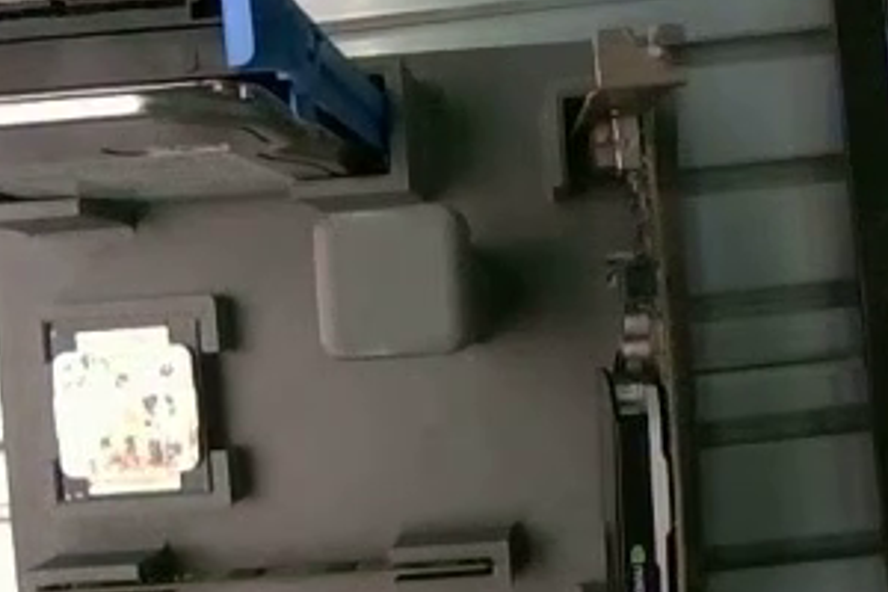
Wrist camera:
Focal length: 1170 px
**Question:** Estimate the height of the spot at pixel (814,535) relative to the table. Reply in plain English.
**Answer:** It's 0.0 cm up.

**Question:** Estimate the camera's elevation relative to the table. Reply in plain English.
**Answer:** The camera is at 36.9 cm.

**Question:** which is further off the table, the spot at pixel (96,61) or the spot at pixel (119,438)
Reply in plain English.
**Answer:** It's the spot at pixel (96,61).

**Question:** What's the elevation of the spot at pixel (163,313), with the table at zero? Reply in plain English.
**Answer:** It's 2.0 cm up.

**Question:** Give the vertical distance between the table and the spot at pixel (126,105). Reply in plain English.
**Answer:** It's 15.3 cm up.

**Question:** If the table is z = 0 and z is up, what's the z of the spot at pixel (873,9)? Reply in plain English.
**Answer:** It's 1.8 cm up.

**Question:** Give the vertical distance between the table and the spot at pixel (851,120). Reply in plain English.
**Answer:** Its height is 1.5 cm.

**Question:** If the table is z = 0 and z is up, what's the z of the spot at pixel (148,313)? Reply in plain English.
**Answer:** It's 2.1 cm up.

